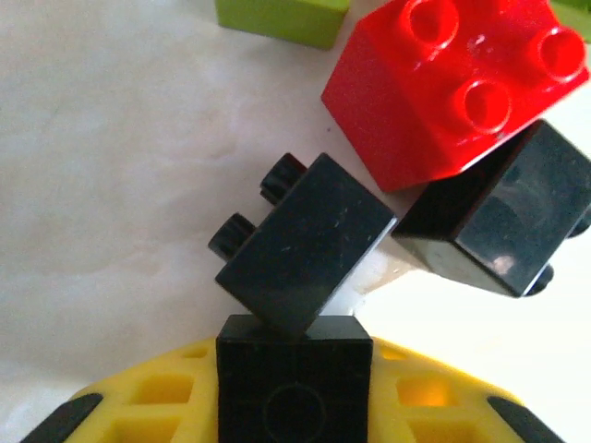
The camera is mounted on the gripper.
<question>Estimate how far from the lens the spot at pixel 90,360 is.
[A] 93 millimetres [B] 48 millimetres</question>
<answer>[A] 93 millimetres</answer>
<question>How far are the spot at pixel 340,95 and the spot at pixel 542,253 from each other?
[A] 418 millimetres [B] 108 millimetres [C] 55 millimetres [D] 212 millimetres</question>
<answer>[C] 55 millimetres</answer>
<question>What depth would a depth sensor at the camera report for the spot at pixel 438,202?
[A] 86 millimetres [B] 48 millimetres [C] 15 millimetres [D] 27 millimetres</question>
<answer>[A] 86 millimetres</answer>
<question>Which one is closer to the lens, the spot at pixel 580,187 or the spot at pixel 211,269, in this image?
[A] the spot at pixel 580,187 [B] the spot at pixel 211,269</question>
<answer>[A] the spot at pixel 580,187</answer>
